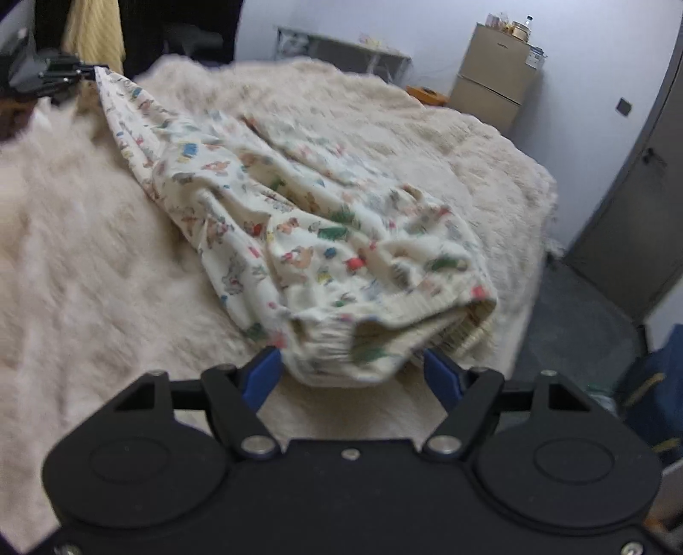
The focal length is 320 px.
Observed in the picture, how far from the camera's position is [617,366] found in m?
1.219

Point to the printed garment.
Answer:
(299, 222)

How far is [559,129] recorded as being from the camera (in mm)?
1386

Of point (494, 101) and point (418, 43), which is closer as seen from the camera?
point (494, 101)

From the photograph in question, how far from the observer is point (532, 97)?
4.549ft

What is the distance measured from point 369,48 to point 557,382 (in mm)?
1999

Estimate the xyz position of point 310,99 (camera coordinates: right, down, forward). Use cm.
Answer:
(-12.6, -56.6, 86.8)

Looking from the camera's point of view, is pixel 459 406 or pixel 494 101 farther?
pixel 494 101

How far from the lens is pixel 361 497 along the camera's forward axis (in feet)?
0.147

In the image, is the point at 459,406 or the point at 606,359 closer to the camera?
the point at 459,406

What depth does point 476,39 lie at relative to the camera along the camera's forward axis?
110.8 centimetres

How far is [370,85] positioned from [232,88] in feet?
1.905

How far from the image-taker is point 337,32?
1.821m

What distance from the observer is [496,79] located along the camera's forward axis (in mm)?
1181

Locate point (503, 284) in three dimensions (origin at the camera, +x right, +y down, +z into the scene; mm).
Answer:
(224, 5, 431)

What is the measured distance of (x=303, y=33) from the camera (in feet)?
5.414

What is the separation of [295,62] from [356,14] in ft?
3.604

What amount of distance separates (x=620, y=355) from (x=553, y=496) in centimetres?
198.4

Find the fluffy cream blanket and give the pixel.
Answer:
(86, 265)
